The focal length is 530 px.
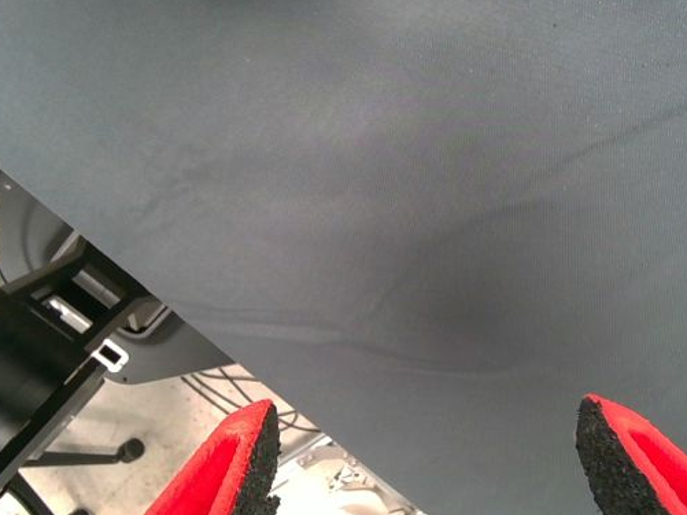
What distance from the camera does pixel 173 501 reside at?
70mm

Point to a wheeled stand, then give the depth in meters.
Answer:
(21, 363), 0.500 meters

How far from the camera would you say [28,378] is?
1.633ft

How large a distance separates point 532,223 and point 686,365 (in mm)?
120

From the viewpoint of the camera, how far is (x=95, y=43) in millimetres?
242

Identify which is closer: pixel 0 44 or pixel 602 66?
pixel 602 66

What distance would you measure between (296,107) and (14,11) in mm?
127

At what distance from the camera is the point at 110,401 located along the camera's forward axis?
1.559 meters

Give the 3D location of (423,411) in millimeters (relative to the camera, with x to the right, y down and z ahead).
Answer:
(46, 88, 297)

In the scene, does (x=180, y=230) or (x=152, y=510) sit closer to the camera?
(x=152, y=510)

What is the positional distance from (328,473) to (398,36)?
1456 mm

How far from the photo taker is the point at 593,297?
0.259 meters

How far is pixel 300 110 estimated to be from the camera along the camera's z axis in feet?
0.797

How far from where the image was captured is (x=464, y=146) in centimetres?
24.0

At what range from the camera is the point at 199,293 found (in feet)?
0.935

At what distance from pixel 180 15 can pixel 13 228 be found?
2.803 feet

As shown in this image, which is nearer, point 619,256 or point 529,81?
point 529,81

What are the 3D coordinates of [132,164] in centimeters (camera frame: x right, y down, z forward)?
(-10.1, -4.4, 26.1)
